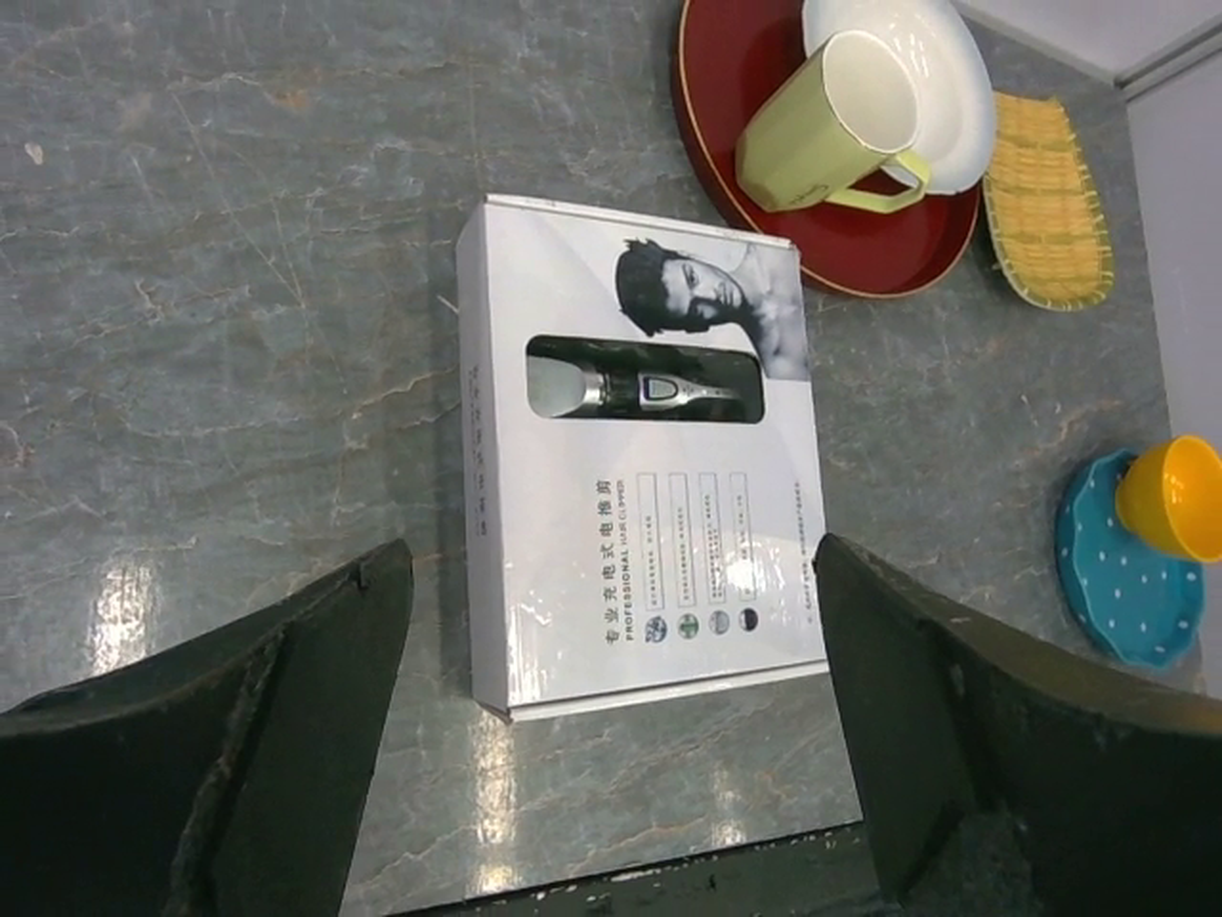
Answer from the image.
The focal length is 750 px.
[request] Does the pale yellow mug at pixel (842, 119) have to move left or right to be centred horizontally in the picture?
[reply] left
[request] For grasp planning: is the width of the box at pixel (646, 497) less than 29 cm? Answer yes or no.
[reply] yes
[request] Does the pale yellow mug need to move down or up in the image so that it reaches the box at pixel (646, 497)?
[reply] down
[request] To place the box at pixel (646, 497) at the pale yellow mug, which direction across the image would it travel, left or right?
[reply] right
